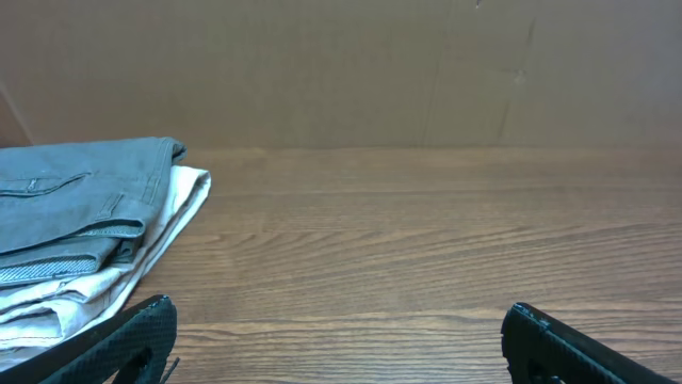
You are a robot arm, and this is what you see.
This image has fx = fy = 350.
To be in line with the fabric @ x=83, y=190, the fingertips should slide 24.2cm left.
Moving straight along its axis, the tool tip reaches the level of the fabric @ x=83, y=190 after 21.7cm.
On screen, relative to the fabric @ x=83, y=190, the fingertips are lower.
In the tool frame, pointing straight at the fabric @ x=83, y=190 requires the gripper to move down.
